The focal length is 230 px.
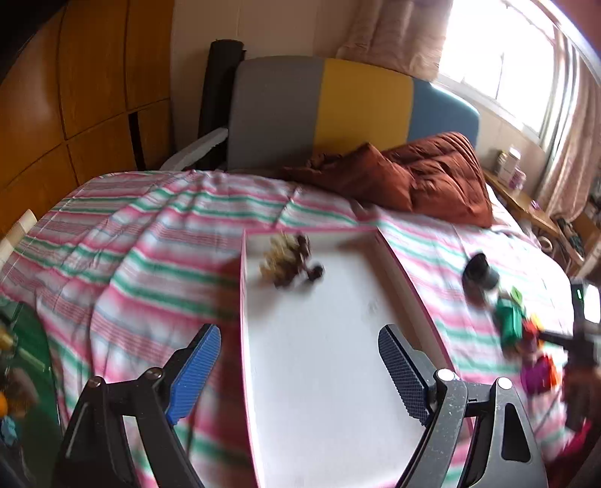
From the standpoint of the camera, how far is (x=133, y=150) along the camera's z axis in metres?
0.838

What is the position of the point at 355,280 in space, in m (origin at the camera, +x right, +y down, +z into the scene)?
(0.070, 0.023, 0.280)

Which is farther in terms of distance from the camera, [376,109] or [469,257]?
[376,109]

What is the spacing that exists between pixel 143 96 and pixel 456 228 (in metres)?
1.396

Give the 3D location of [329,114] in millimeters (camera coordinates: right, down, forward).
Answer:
(123, -592, 782)

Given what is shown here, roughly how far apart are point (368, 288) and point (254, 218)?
0.204 m

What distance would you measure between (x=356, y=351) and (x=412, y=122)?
94.8 cm

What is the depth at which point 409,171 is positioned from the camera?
0.507 meters

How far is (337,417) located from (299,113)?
969 mm

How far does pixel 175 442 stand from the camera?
0.125 ft

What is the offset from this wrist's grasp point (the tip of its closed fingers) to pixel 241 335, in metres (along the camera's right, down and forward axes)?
(-0.048, 0.028, 0.055)

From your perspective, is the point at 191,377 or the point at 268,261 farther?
the point at 268,261

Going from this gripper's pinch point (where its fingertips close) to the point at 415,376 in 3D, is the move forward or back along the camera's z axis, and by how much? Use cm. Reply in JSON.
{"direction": "back", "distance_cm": 6.6}

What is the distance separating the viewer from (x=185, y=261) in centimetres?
28.7

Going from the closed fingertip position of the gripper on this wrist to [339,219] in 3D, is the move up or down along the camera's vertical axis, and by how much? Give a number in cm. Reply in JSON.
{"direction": "up", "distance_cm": 10.7}

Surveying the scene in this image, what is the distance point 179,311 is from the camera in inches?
9.17

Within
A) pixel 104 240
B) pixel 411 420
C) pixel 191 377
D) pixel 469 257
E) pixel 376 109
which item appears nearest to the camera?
pixel 191 377

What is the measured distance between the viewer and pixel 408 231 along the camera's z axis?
0.377 meters

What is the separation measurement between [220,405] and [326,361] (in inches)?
4.23

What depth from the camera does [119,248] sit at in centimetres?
29.2

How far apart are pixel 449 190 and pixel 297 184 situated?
1.088ft

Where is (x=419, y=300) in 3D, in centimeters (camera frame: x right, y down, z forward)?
(13.4, 4.3, 23.0)

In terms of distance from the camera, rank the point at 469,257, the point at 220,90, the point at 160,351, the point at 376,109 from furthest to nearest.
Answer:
the point at 220,90 → the point at 376,109 → the point at 469,257 → the point at 160,351

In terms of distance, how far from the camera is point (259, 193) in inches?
16.35

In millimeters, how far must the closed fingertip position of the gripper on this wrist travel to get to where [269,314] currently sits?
113

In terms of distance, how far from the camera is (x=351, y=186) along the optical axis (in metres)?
0.407
